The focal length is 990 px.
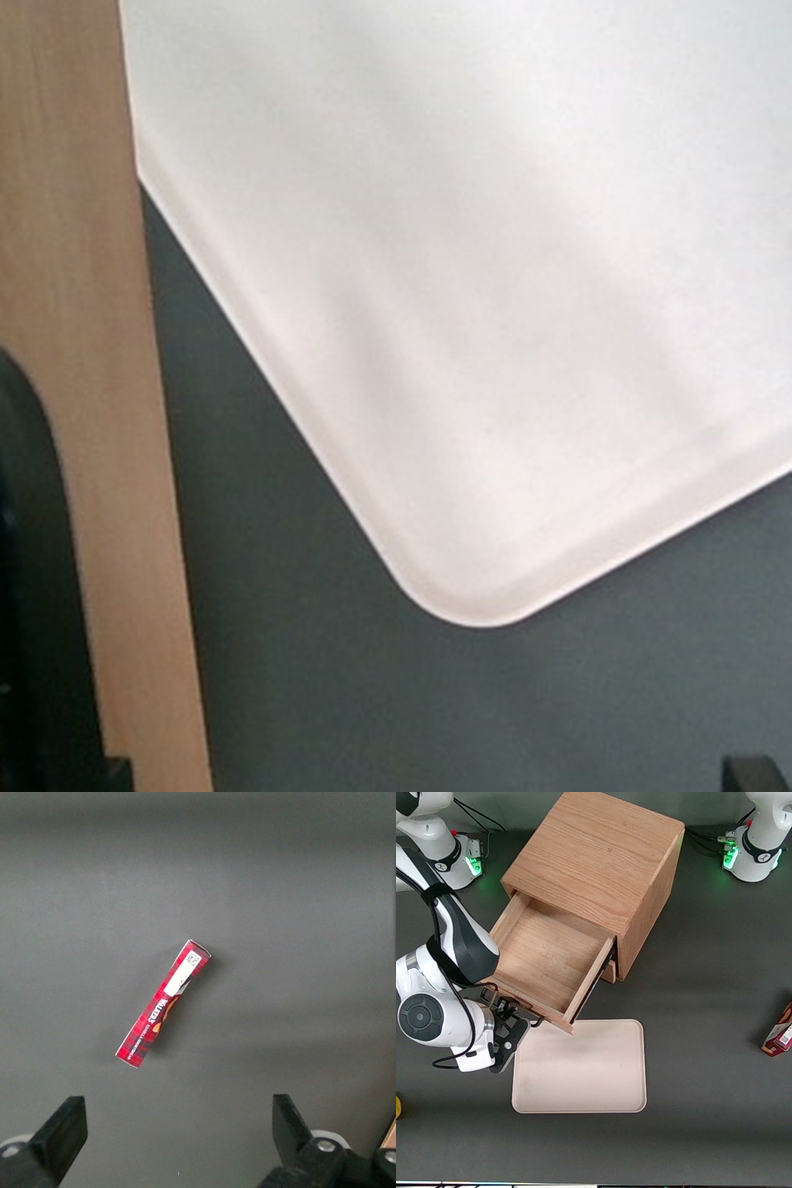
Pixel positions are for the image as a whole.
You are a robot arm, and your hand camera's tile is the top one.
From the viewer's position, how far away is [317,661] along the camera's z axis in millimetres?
378

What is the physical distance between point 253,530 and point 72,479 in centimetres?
20.1

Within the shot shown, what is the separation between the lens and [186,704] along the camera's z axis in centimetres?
20.6

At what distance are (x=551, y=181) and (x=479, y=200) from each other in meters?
0.025

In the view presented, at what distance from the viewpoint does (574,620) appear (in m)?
0.347

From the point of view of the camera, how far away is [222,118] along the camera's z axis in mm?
353

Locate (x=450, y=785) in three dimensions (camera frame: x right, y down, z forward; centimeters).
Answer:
(2.1, 15.0, 37.0)

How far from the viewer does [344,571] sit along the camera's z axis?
1.210 ft

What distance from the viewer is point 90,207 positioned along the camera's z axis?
19.7 cm

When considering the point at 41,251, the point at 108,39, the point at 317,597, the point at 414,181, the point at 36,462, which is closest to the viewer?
the point at 36,462

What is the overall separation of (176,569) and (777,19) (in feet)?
0.793

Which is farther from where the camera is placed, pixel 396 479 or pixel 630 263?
pixel 396 479

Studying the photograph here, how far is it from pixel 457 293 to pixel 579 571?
106 mm

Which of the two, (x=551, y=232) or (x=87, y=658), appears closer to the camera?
(x=87, y=658)

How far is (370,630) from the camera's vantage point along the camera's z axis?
37.0cm

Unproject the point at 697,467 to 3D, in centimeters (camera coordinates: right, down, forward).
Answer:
(10.2, 2.4, 32.5)

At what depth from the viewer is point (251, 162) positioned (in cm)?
35.2
